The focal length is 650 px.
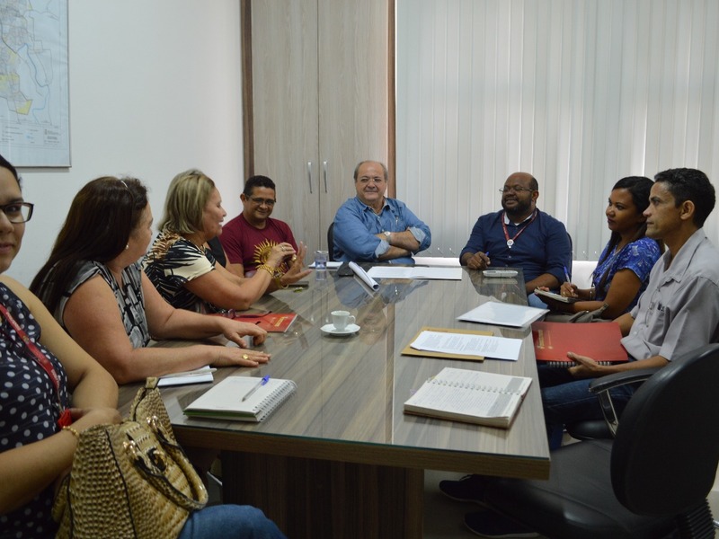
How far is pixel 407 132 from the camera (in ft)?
16.2

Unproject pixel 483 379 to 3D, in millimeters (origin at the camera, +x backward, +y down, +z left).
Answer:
(-1596, 272, -305)

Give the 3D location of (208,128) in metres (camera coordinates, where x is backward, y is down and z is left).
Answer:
(-4.51, -0.98, 1.06)

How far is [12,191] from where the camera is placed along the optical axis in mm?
1331

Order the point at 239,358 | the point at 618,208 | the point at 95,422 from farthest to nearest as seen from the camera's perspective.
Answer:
the point at 618,208 > the point at 239,358 > the point at 95,422

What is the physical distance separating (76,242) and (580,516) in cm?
150

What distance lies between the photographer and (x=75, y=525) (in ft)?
3.62

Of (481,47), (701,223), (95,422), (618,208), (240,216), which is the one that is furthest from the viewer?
(481,47)

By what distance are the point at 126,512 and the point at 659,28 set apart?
187 inches

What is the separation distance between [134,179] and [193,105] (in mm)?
2468

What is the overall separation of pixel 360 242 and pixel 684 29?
9.10 ft

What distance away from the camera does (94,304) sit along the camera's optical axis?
1675 mm

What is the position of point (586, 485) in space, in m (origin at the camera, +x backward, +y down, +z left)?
(-1.60, 0.54, -0.56)

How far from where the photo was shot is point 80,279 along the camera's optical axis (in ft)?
5.57

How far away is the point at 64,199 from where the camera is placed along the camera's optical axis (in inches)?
120

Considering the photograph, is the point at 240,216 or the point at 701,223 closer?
the point at 701,223

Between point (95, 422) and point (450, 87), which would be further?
point (450, 87)

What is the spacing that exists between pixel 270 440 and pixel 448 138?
12.8 feet

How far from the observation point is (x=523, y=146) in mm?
4801

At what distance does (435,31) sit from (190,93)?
1.87 meters

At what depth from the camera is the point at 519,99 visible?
4.77 meters

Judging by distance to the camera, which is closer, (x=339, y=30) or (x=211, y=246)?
(x=211, y=246)

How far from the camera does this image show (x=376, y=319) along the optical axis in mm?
2375
